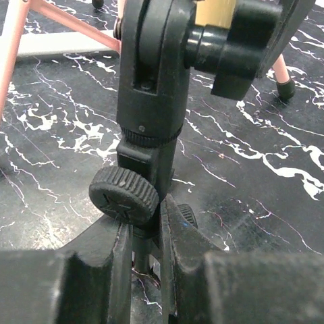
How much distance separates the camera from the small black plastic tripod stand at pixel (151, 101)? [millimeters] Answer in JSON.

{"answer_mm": 80}

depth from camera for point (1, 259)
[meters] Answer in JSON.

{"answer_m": 0.03}

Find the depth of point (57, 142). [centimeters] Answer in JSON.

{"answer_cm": 30}

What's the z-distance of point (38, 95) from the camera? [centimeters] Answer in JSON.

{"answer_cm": 34}

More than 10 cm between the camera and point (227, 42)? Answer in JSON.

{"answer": false}

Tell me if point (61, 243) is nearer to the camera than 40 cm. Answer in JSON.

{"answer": true}

